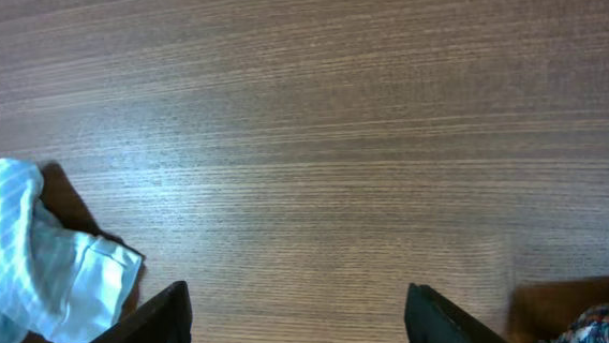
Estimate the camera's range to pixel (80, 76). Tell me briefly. About 11 inches.
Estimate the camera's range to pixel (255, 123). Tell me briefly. About 9 inches.
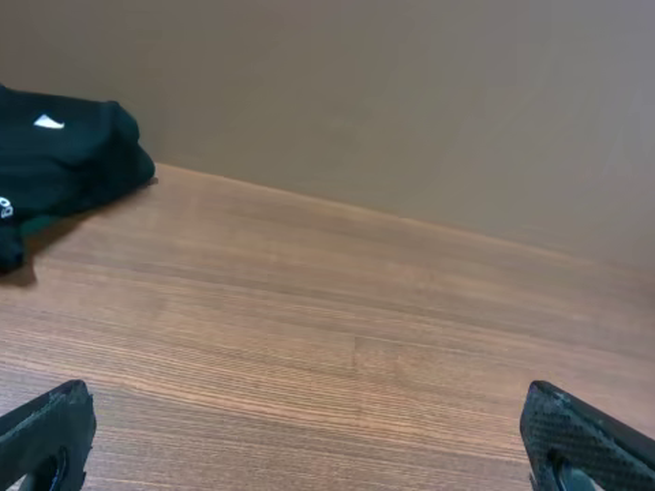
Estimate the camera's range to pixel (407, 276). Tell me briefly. About 20 inches.
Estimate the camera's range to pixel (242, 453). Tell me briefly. About 11 inches.
